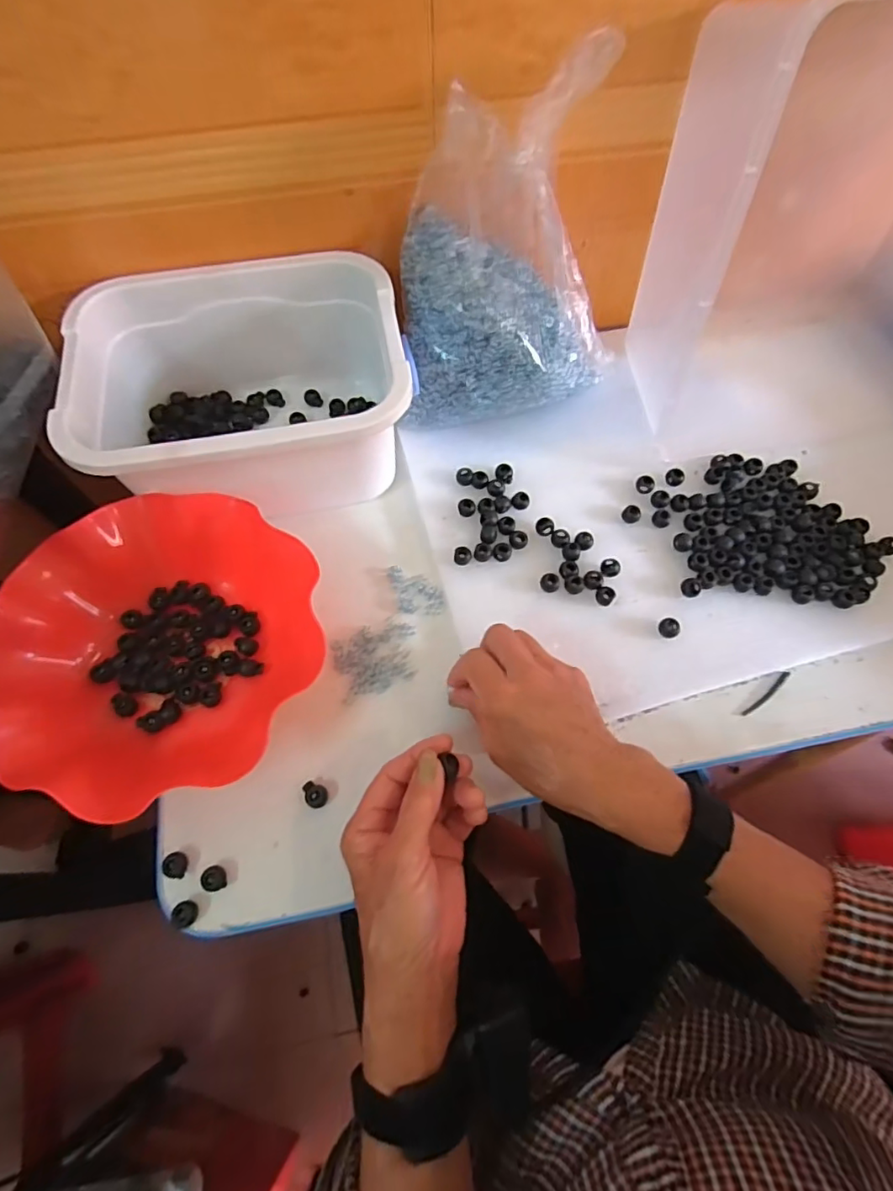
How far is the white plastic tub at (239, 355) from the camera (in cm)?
46.8
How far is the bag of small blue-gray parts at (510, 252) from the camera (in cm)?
44.2
